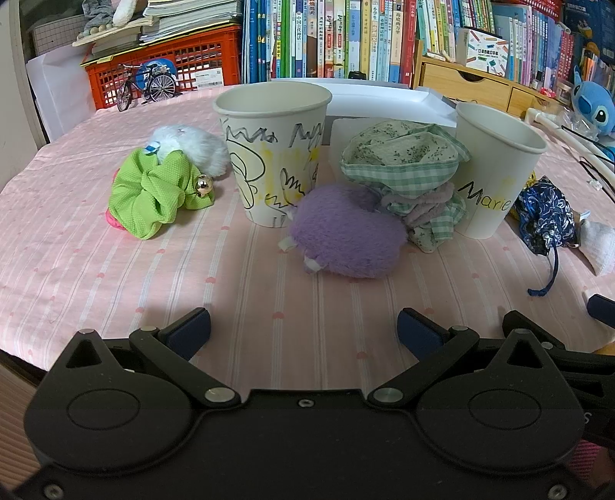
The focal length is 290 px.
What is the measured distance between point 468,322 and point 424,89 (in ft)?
1.534

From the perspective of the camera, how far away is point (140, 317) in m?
0.148

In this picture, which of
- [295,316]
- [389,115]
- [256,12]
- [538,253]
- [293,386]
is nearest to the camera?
[293,386]

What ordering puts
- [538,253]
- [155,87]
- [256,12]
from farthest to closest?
[155,87] > [256,12] > [538,253]

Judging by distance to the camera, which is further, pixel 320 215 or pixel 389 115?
pixel 389 115

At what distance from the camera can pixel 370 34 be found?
1.585 ft

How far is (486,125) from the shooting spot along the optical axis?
18.4 centimetres

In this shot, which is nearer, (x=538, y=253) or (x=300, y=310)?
(x=300, y=310)

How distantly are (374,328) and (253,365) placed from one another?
6.7 cm

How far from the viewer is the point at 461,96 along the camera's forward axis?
1.668 ft

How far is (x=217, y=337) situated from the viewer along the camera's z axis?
0.469 feet

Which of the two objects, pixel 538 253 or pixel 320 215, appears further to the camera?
pixel 538 253

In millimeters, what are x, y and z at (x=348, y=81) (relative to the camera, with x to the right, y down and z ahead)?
(75, -283, 443)

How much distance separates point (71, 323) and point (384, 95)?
21.15 inches

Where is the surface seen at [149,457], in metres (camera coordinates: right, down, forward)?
(-0.029, 0.040, 0.036)

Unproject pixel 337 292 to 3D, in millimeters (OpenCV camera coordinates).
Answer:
(18, 29, 165)

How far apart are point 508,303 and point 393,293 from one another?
0.277 ft

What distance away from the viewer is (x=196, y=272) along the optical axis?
0.571 ft

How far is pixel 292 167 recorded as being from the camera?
0.566 feet

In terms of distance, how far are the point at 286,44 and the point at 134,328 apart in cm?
58.1

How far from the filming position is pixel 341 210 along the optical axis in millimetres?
163

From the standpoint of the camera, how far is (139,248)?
188 millimetres

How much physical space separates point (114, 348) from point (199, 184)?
14.1 centimetres
